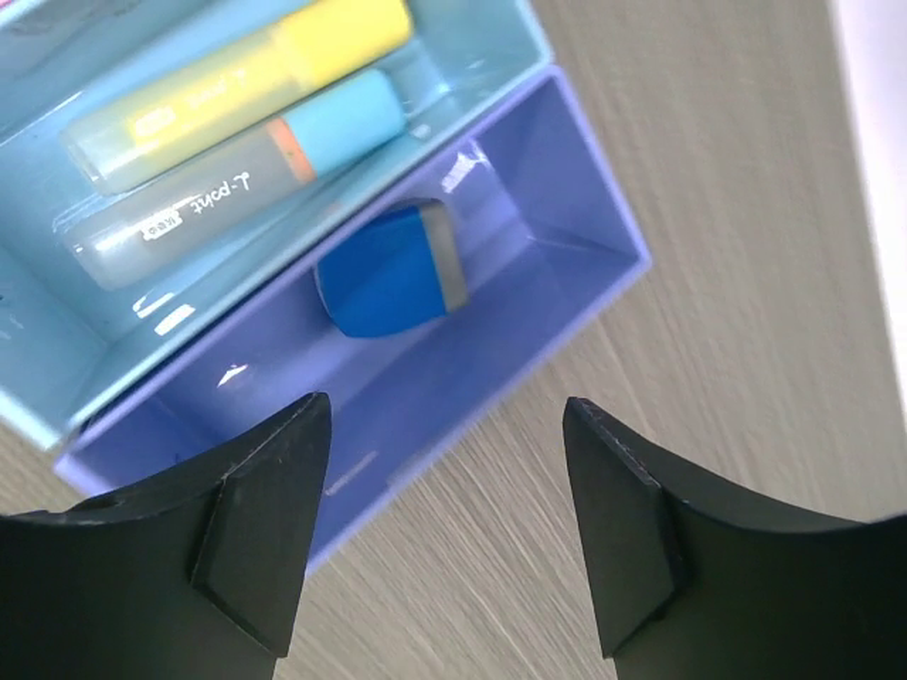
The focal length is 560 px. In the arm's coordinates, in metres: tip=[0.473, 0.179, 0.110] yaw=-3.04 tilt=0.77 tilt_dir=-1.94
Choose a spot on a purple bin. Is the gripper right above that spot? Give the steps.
Purple bin: at (549, 241)
Spot straight below the gripper: (361, 342)
Error right in the picture ≈ 0.078 m
Error up in the picture ≈ 0.041 m
Picture right, in the arm's axes = (cos(yaw), sin(yaw)) = (cos(-3.04), sin(-3.04)) = (-0.995, -0.101)
Picture up, in the arm's axes = (-sin(yaw), cos(yaw)) = (0.101, -0.995)
Move = error right × picture right + error up × picture up = 0.078 × (-0.995, -0.101) + 0.041 × (0.101, -0.995) = (-0.073, -0.049) m
Target = tip + move = (0.473, 0.179) + (-0.073, -0.049) = (0.400, 0.130) m
Length of the move = √((-0.073)² + (-0.049)²) = 0.088 m
Lined up (within 0.02 m)? 0.088 ≥ 0.02, so no
